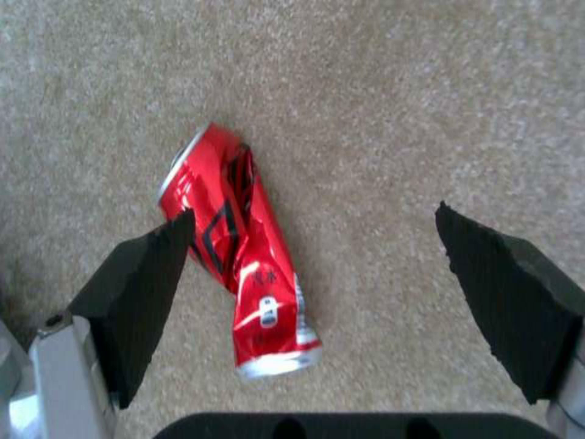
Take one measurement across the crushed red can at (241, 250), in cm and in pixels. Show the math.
Physical span ≈ 4.9 cm
Opposite edges: (202, 265), (282, 235)
Span in the image = √((282 − 202)² + (265 − 235)²) = 85 px
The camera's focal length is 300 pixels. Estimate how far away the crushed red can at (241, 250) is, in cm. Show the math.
Depth = focal length × physical span ÷ span in the image = 300 × 4.9 ÷ 85 = 17.3 cm
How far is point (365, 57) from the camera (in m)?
0.186
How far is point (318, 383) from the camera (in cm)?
20.9
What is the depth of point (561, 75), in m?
0.170
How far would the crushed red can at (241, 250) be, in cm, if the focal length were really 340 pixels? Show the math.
Depth = focal length × physical span ÷ span in the image = 340 × 4.9 ÷ 85 = 19.6 cm
